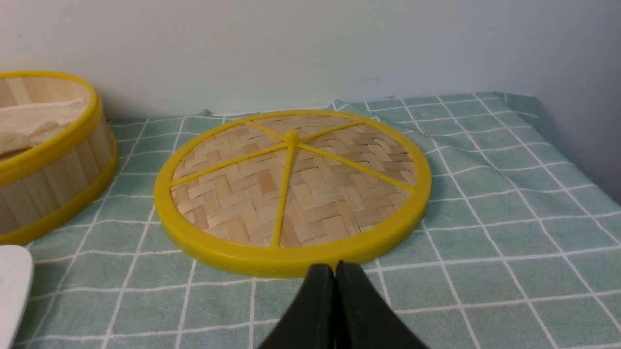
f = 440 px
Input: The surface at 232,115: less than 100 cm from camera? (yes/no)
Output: Yes
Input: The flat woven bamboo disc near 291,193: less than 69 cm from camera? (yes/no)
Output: Yes
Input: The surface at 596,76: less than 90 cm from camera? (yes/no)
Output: Yes
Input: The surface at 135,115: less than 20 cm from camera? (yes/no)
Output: No
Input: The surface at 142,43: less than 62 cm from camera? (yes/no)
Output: Yes
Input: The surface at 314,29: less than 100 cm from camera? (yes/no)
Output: Yes
